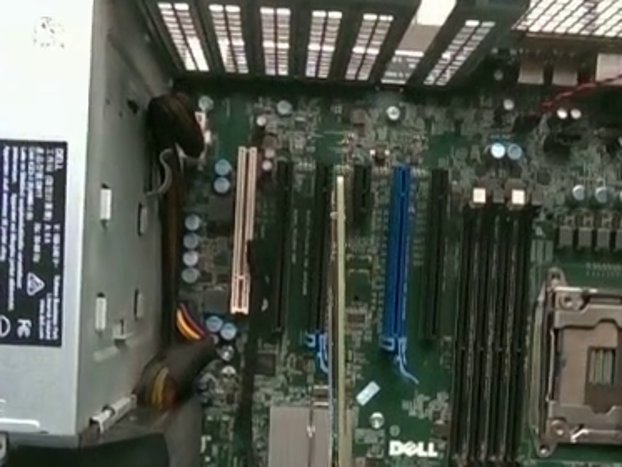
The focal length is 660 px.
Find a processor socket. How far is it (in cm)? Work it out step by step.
Pixel: (604, 357)
Edges: (601, 443), (604, 290)
Span in pixels = √((604 - 601)² + (443 - 290)²) = 153 px
Real span ≈ 8.4 cm
Depth = focal length · real span / span in pixels = 660 · 8.4 / 153 = 36.2 cm
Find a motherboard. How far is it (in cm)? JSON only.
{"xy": [526, 229], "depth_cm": 35.3}
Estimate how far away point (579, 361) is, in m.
0.36
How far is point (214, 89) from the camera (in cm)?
35.1
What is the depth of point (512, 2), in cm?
24.5
